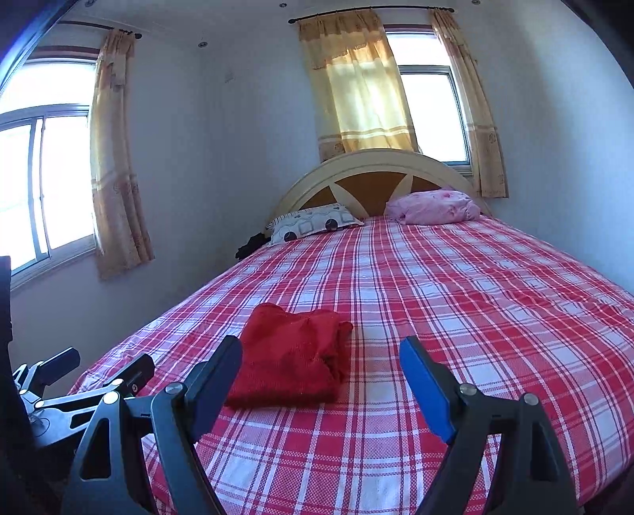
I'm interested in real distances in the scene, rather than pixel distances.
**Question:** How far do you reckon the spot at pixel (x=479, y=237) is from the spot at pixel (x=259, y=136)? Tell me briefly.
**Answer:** It's about 190.7 centimeters.

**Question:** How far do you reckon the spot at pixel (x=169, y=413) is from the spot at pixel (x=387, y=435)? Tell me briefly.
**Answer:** It's about 28.0 centimeters.

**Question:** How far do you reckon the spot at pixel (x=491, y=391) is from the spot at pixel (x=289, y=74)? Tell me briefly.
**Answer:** It's about 245.8 centimeters.

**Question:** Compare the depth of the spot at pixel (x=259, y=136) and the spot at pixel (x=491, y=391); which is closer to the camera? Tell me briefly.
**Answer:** The spot at pixel (x=491, y=391), it seems.

